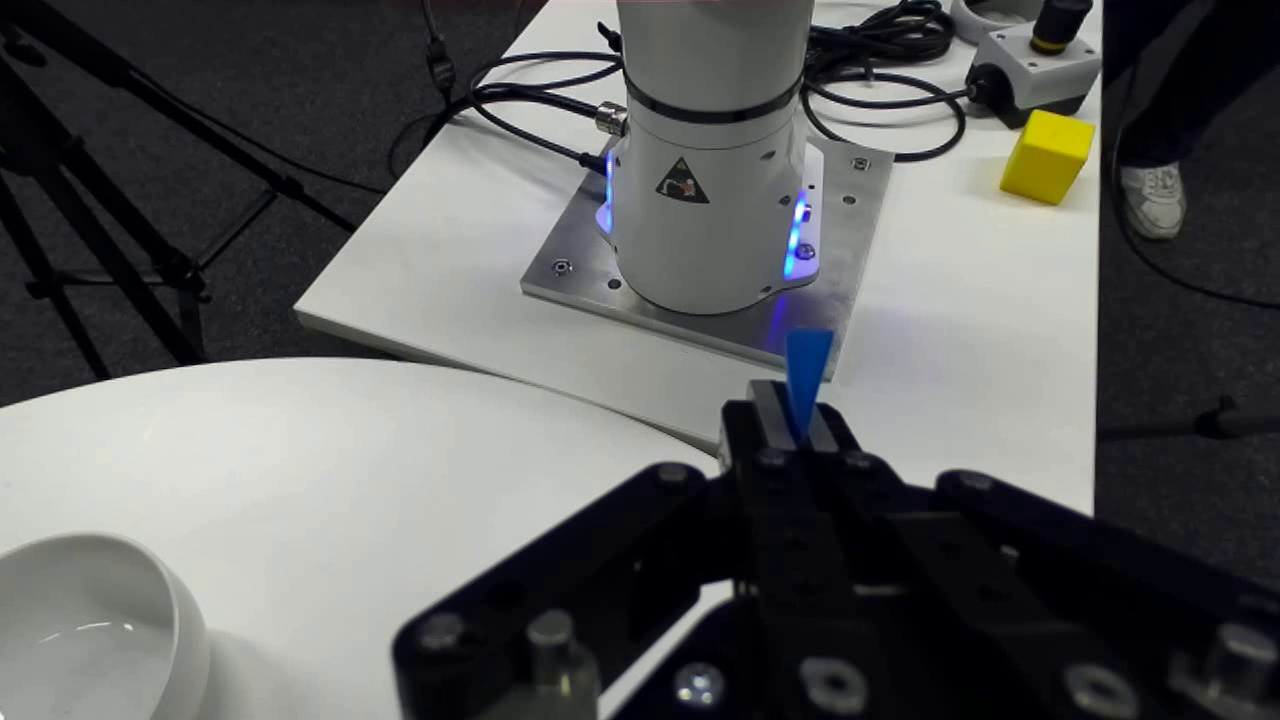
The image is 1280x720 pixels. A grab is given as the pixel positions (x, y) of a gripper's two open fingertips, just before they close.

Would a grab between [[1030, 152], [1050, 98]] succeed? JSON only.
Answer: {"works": false, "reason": "finger_hits_object"}

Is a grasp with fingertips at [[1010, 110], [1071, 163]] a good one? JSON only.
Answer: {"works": false, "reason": "finger_hits_object"}

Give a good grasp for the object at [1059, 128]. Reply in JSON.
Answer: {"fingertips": [[999, 152], [1087, 175]]}

